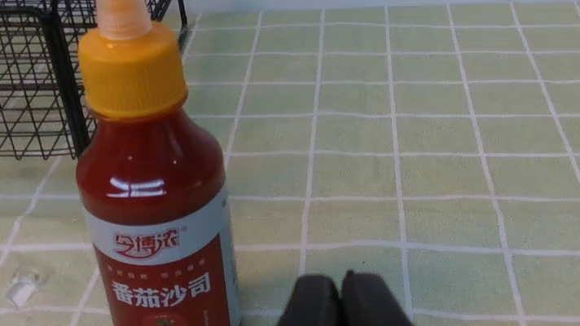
Find a red sauce bottle. Give the pixel, then the depth in m.
Answer:
[157, 239], 0.258m
When you look at this picture and think about how far things are from the camera, which would you say is nearer, the surface at [103, 126] or the surface at [103, 301]?
Answer:
The surface at [103, 126]
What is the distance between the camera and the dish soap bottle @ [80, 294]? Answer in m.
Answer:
Dish soap bottle not found
